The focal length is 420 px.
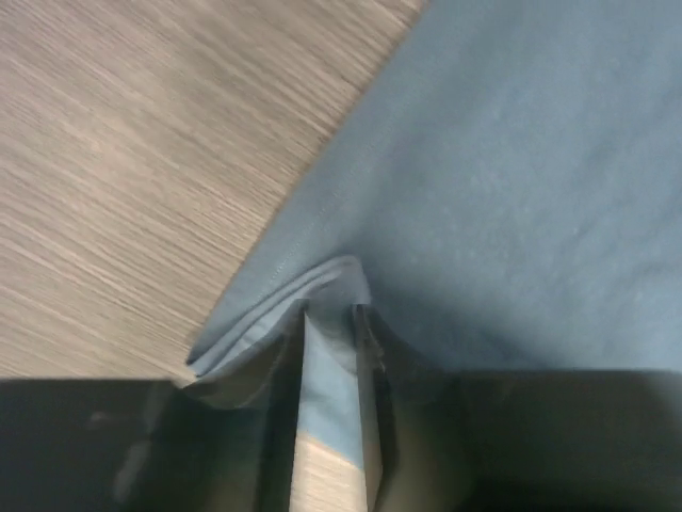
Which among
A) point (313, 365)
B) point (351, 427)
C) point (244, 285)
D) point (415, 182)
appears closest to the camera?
point (415, 182)

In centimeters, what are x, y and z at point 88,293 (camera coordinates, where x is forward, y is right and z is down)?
(21.0, -12.8, 1.8)

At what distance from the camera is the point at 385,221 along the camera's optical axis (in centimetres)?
19.6

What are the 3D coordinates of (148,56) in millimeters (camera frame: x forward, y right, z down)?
(163, -76, -79)

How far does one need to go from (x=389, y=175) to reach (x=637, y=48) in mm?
110

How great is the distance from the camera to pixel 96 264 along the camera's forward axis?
0.202m

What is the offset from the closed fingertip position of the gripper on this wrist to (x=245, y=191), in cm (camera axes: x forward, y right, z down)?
(3.9, -4.0, -4.8)

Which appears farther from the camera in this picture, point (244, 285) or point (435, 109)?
point (244, 285)

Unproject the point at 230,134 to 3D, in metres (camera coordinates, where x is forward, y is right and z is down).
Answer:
(0.177, -0.047, -0.052)

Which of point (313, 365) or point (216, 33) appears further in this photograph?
point (313, 365)

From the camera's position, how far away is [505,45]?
0.164 meters

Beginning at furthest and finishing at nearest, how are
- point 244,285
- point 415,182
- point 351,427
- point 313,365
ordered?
point 351,427 > point 313,365 > point 244,285 > point 415,182

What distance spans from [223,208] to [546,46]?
0.497ft

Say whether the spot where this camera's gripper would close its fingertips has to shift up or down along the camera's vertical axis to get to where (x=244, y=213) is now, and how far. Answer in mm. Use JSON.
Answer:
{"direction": "up", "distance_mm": 39}

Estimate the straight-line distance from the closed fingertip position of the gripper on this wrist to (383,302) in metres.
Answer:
0.070

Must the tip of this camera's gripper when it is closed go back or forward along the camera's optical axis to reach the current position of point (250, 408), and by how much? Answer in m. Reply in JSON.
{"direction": "back", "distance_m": 0.090}

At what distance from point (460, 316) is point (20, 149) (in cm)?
21.9

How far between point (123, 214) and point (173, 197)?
0.026 m

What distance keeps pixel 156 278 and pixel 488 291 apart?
16.8 cm

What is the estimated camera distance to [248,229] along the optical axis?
0.644ft

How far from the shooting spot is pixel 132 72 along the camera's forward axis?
0.542 ft

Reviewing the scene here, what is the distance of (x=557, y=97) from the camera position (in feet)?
0.570

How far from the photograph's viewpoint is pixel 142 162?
181 mm

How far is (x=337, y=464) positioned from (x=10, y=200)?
233 millimetres

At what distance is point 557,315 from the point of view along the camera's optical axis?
22.3 centimetres

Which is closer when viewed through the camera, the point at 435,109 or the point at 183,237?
the point at 435,109

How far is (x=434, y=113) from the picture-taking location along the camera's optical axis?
17.5 cm
